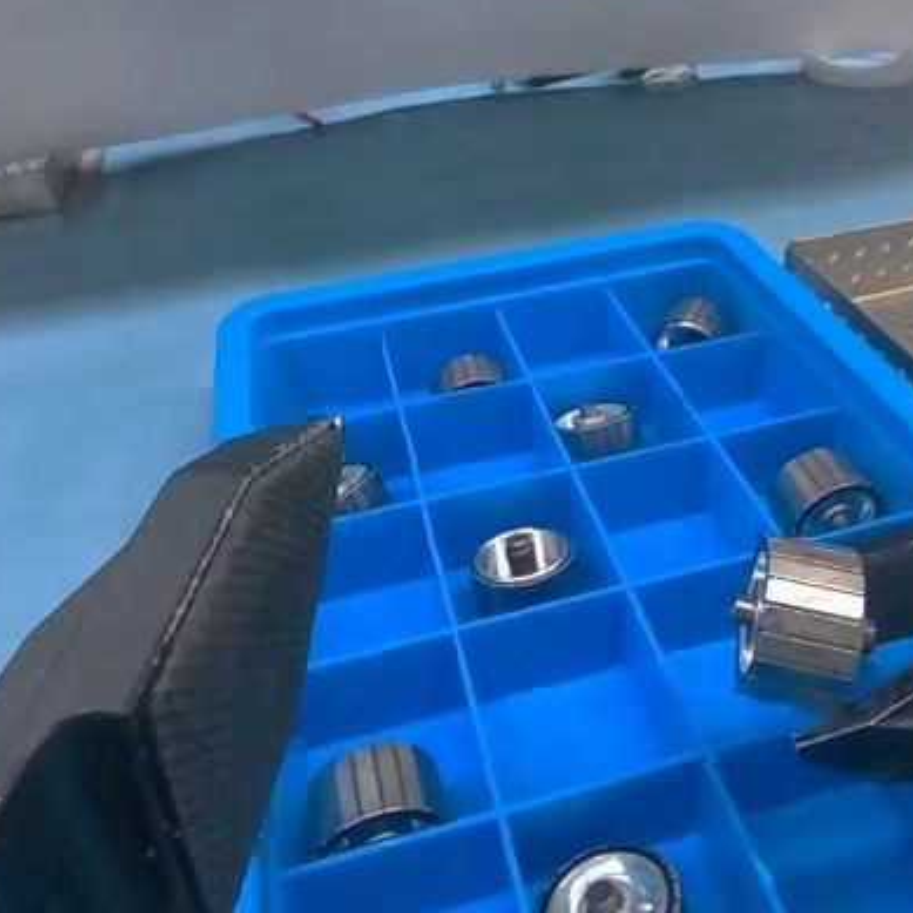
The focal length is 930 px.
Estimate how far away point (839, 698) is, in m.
0.202
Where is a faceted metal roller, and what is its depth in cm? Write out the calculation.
Location: (379, 794)
Opposite edges: (310, 810), (437, 777)
Size in the image = √((437 - 310)² + (810 - 777)²) = 131 px
Physical size ≈ 3.3 cm
Distance = focal length × physical size / size in the image = 930 × 3.3 / 131 = 23.4 cm
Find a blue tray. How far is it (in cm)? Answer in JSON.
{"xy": [583, 719], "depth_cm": 26.4}
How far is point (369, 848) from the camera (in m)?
0.208
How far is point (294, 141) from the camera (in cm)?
70.5
